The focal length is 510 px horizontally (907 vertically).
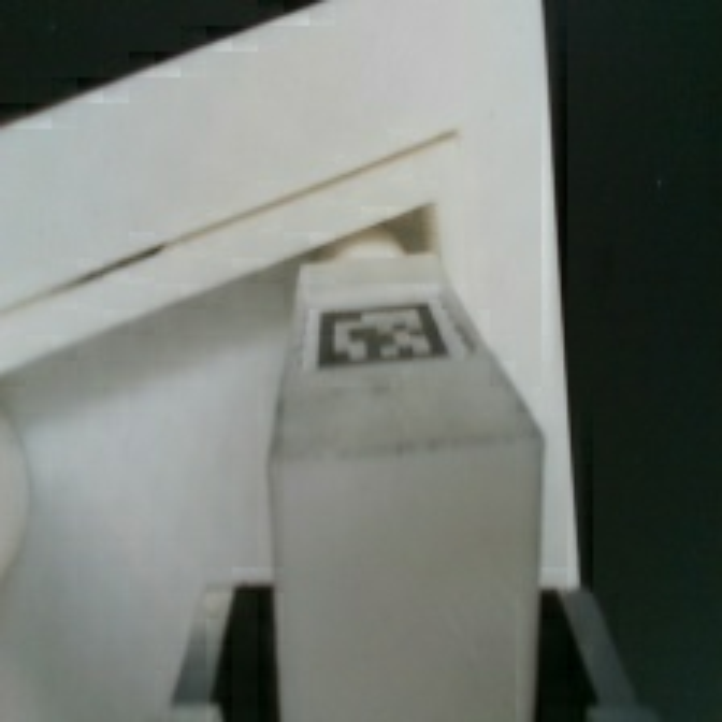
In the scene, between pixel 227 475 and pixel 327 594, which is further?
pixel 227 475

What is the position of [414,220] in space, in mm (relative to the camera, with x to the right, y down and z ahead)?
(12, -19, 125)

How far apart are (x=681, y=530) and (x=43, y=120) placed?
19.3cm

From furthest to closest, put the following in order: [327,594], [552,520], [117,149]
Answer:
[552,520] > [117,149] > [327,594]

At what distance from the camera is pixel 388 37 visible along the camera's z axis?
113mm

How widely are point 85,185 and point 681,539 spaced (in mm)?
183

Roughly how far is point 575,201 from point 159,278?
0.114 meters

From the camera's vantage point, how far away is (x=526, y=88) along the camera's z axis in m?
0.116

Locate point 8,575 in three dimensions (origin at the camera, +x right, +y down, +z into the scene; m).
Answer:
(-0.108, 0.037, 0.154)

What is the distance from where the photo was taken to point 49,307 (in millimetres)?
118

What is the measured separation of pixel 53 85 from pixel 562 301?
5.76 inches

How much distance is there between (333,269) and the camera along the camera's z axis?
4.75 inches

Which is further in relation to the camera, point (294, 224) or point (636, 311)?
point (636, 311)

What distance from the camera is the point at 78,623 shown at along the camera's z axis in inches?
6.22

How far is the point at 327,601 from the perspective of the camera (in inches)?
2.40

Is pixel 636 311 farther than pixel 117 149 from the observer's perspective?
Yes

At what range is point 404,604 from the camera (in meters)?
0.061

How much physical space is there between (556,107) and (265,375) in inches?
3.70

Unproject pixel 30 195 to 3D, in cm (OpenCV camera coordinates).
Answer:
(-7.4, -2.0, 11.3)

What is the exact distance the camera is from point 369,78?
0.373 ft

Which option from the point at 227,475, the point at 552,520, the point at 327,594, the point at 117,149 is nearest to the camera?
the point at 327,594

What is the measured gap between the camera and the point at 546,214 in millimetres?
121

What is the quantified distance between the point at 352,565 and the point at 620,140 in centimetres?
12.4
